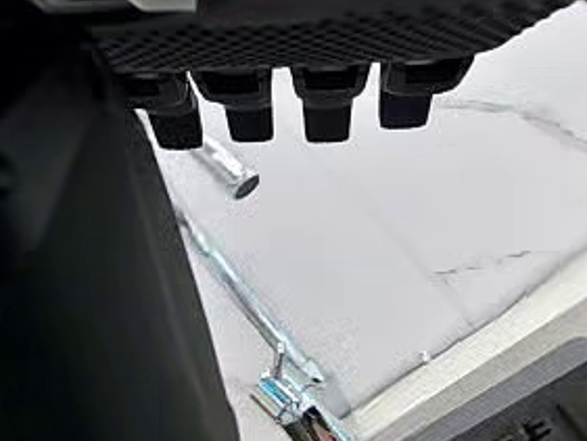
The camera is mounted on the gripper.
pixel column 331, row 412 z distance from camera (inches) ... 19.7
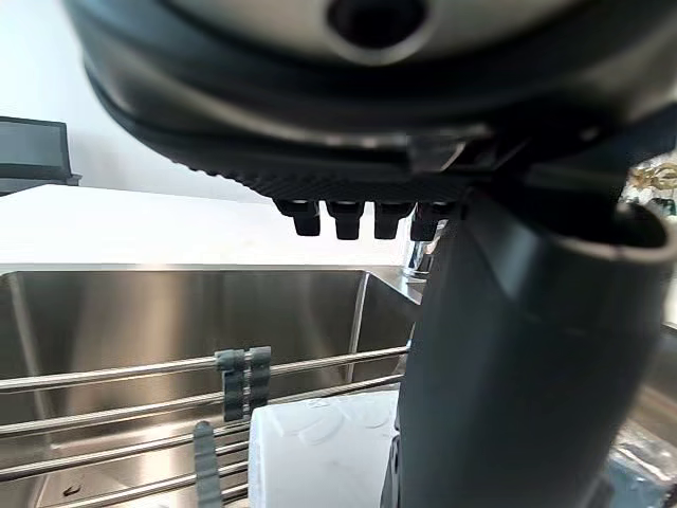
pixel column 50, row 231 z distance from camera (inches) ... 20.1
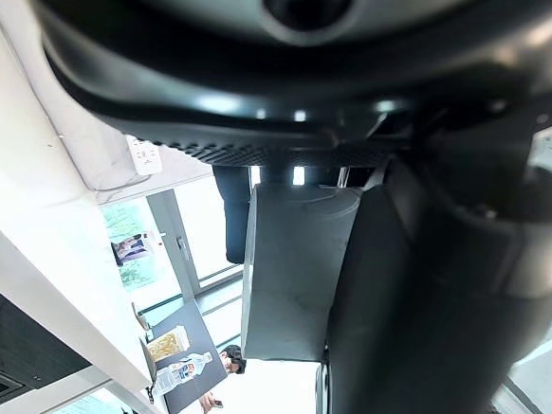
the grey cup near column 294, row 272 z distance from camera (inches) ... 3.3
